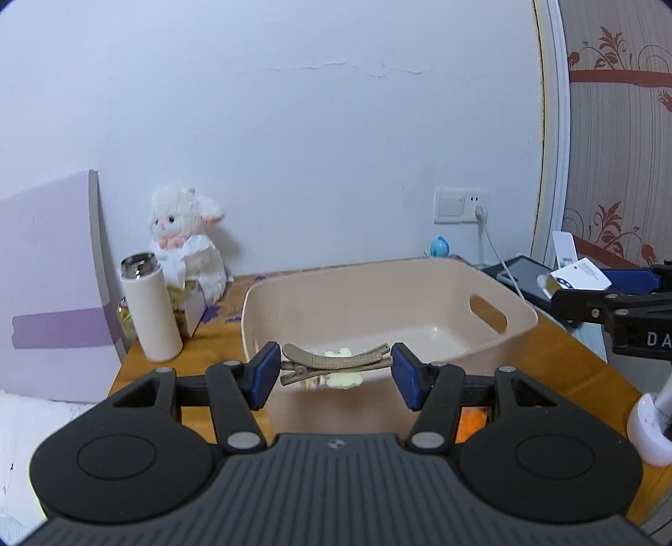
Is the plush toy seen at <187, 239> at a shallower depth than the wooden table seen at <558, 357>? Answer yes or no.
no
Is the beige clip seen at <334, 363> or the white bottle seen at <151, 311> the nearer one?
the beige clip
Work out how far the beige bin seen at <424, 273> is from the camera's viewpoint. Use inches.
17.3 in
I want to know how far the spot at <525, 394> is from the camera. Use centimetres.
8.0 cm
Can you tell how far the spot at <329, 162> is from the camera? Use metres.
0.640 m
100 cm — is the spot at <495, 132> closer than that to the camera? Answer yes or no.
yes
